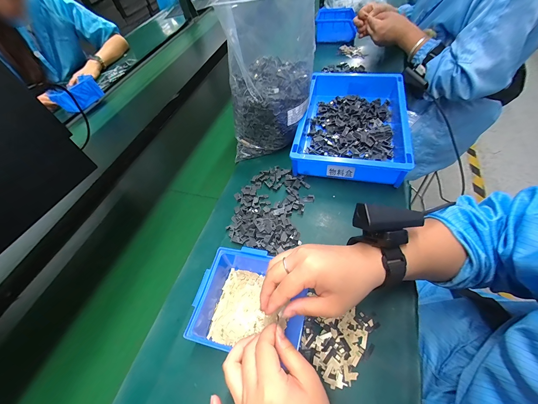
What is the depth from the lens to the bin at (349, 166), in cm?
52.3
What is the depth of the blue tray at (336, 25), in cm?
82.2
